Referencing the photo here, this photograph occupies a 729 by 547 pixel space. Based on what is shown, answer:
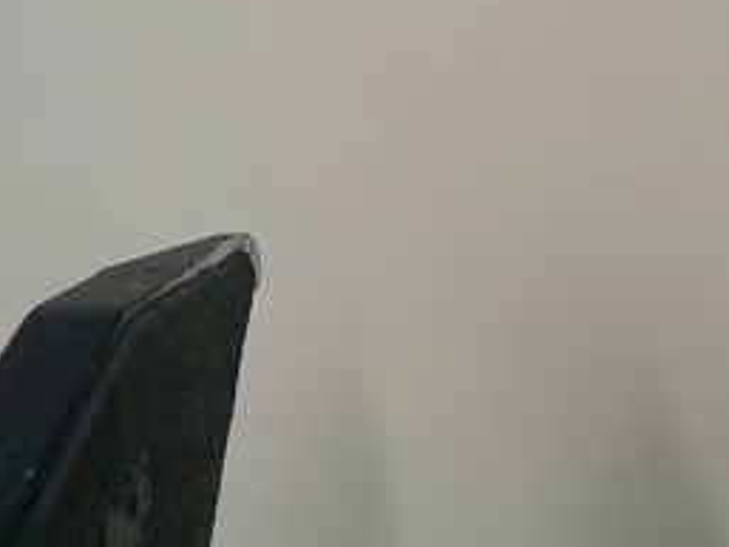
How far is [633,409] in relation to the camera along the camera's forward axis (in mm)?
143

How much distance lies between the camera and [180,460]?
3.33 inches

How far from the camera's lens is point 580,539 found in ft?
0.439

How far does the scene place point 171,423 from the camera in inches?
3.28

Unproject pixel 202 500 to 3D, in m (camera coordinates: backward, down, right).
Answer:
(-0.090, 0.017, -0.012)

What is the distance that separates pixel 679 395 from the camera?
0.144 m

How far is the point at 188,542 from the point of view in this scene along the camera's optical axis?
0.087 metres

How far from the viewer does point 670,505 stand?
13.6 cm

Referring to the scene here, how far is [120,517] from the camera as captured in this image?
0.074 metres

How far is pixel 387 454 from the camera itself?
139 millimetres
